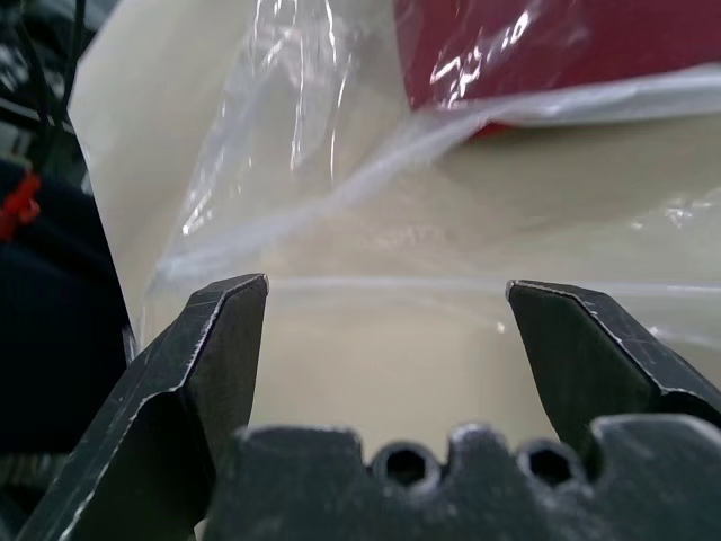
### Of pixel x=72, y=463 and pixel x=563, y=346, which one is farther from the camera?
Pixel x=563, y=346.

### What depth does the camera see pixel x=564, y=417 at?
77 mm.

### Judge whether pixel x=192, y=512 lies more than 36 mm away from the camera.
Yep.

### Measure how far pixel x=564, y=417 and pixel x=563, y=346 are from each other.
12 mm.

